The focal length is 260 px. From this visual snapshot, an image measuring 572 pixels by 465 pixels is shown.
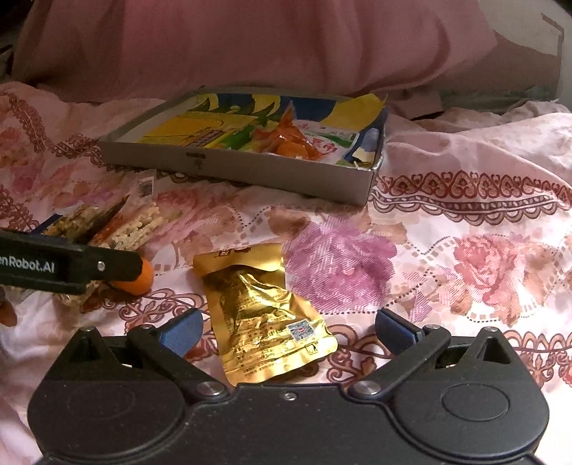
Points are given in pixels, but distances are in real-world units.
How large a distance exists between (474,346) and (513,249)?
0.18 m

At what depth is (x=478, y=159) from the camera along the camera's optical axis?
0.21 m

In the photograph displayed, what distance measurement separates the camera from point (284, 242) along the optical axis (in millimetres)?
195

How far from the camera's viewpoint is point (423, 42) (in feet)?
1.01

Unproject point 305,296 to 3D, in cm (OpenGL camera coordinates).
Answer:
(1.0, -3.1, -16.7)

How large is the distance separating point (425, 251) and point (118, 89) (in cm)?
86.7

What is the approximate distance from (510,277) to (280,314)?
0.18m

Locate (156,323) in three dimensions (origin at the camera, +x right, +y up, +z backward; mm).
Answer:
(-81, -47, -145)

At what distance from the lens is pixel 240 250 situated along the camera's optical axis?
0.18 meters

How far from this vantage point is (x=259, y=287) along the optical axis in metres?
0.16

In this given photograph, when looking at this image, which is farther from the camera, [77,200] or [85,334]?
[77,200]

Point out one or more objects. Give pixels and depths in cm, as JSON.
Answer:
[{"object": "gold foil pouch", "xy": [265, 315], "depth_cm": 15.2}, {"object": "pink pillow", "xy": [250, 43], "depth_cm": 44.9}, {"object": "shallow grey box", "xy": [247, 172], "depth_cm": 23.4}, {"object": "floral pink bedspread", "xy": [464, 229], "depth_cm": 21.0}]

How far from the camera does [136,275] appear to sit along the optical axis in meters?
0.14

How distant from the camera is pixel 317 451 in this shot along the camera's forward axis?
0.127ft

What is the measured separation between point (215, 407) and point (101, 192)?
1.034 feet

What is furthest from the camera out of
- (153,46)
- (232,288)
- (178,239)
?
(153,46)

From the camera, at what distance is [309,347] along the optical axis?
0.14 m

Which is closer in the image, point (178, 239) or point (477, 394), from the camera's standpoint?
point (477, 394)
